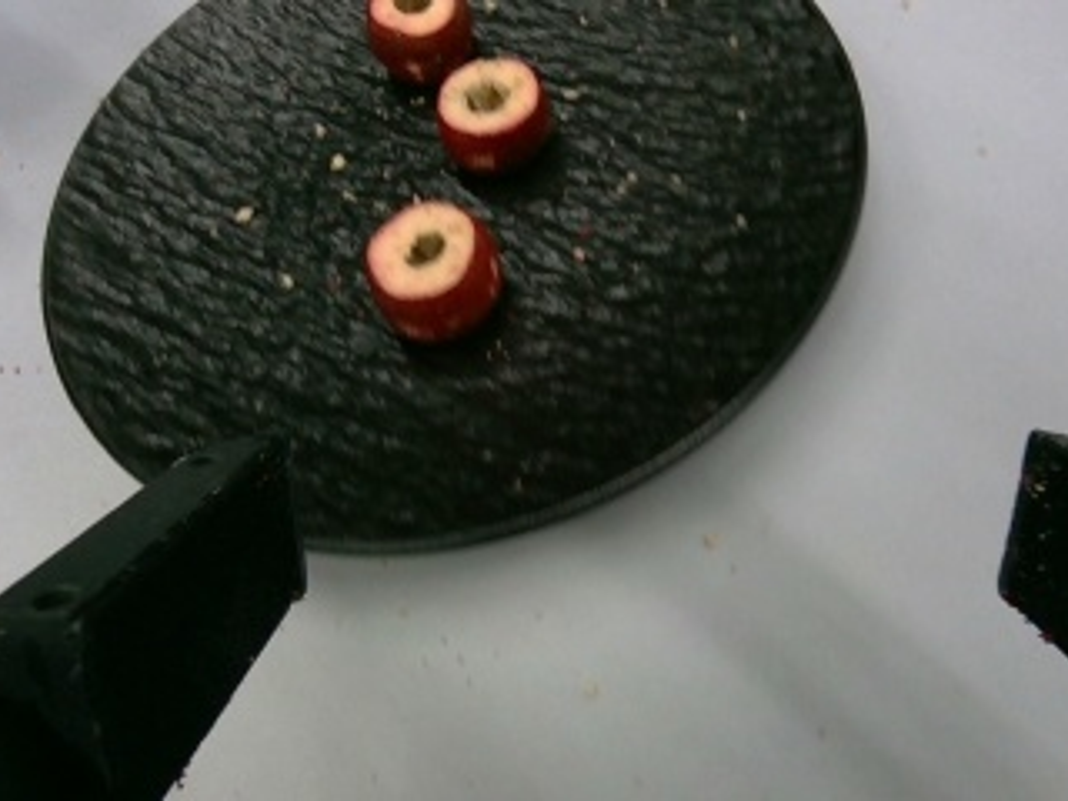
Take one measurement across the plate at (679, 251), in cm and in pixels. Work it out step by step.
True size ≈ 19.1 cm
Edge pixels: (45, 277), (836, 277)
Size in the image = 836 − 45 = 791 px
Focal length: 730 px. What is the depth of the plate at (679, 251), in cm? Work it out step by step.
Distance from the camera = focal length × true size ÷ size in the image = 730 × 19.1 ÷ 791 = 17.6 cm
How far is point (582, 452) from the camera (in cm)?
14.5
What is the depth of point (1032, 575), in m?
0.081
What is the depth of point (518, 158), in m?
0.185
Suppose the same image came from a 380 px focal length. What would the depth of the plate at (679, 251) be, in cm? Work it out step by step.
Distance from the camera = focal length × true size ÷ size in the image = 380 × 19.1 ÷ 791 = 9.2 cm
